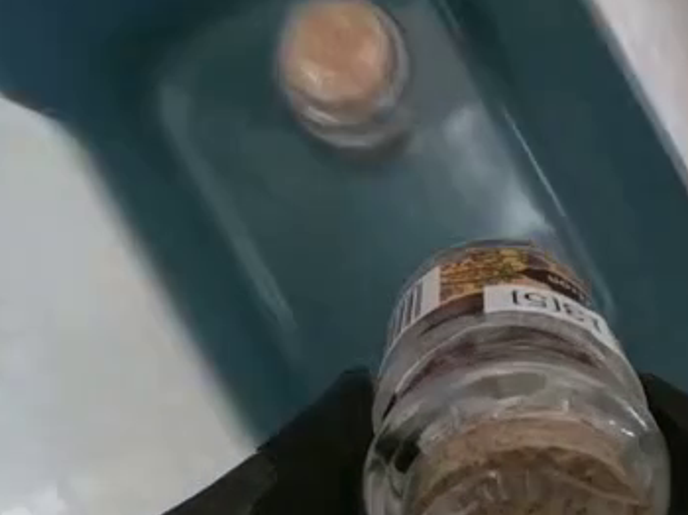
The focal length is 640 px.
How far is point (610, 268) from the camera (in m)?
0.23
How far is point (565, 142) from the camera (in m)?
0.22
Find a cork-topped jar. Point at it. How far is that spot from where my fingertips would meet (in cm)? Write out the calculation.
Where the fingertips would meet: pixel (502, 399), depth ≈ 10.9 cm
Cork-topped jar: pixel (519, 466), depth ≈ 7.3 cm
Forward = object depth − fingertip depth = 7.3 − 10.9 = -3.6 cm
Right of the fingertips ≈ -0.1 cm
Down from the fingertips ≈ 0.2 cm
Distance = √(forward² + right² + down²) = √((-3.6)² + (-0.1)² + 0.2²) = 3.6 cm
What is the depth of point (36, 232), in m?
0.24
